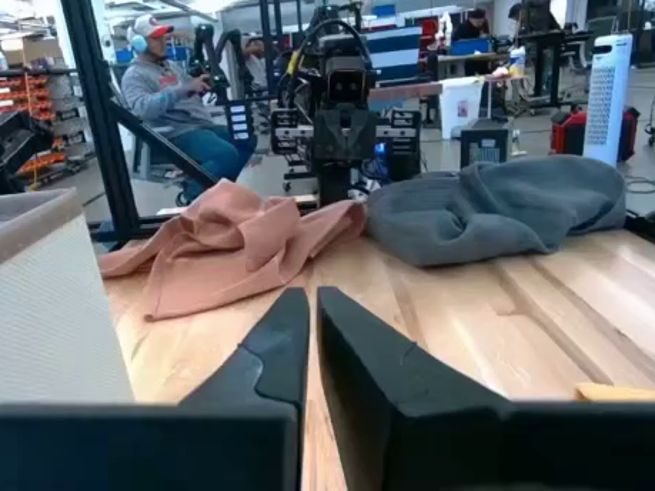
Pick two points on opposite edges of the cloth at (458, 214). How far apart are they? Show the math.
Actual size ~ 33.6 cm
Opposite edges: (369, 225), (624, 194)
Apparent size = sqrt((624 - 369)**2 + (225 - 194)**2) = 257 px
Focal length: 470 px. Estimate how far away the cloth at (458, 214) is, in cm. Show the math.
Depth = focal length * actual size / apparent size = 470 * 33.6 / 257 = 61.4 cm
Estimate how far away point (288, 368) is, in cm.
6.7
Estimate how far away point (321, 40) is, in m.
0.611
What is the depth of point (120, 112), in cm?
74.4
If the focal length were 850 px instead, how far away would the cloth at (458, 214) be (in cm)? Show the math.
Depth = focal length * actual size / apparent size = 850 * 33.6 / 257 = 111.1 cm
